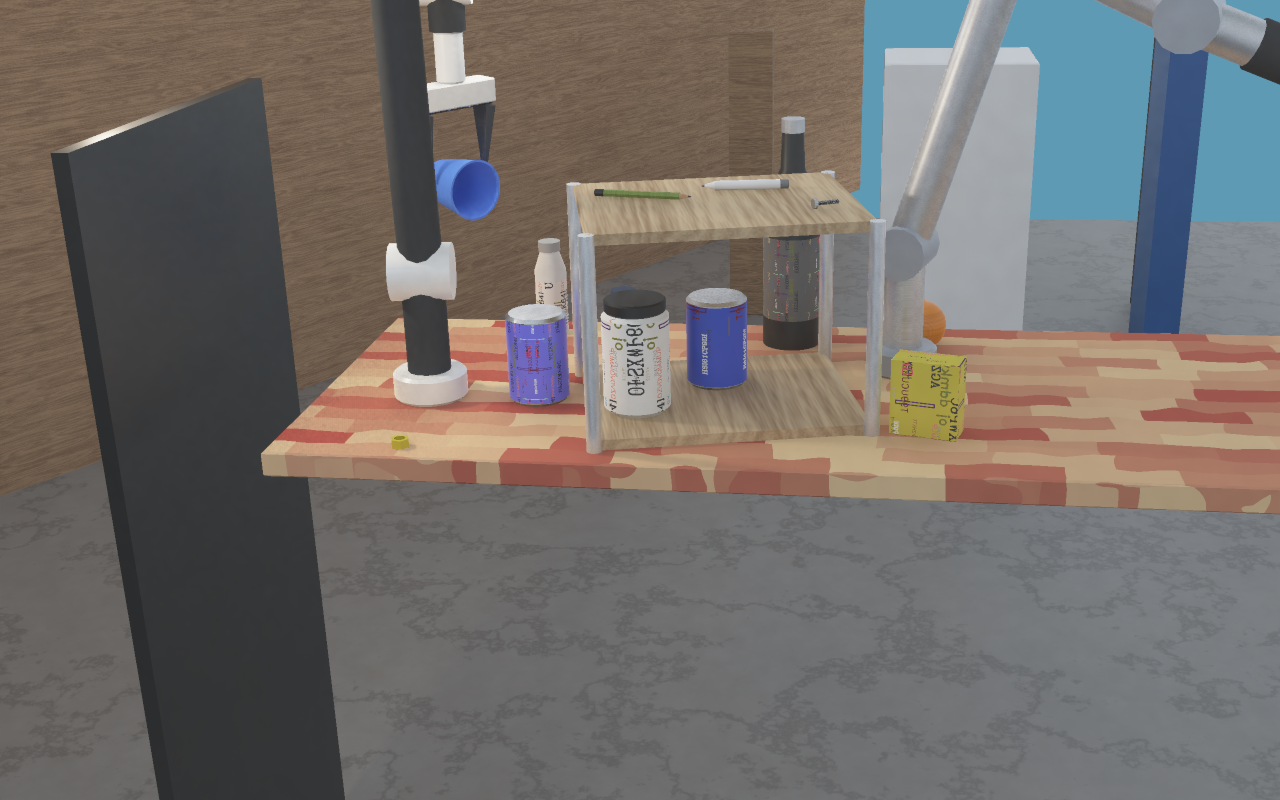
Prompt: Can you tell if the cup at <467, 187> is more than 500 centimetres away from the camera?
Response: No.

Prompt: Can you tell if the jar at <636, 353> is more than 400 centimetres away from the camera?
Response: No.

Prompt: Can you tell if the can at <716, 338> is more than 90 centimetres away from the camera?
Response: Yes.

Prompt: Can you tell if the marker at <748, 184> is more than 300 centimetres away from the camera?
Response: No.

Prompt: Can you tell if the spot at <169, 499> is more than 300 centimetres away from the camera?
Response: No.

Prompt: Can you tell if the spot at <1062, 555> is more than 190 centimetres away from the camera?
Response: Yes.

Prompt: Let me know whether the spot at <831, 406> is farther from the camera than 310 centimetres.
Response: No.

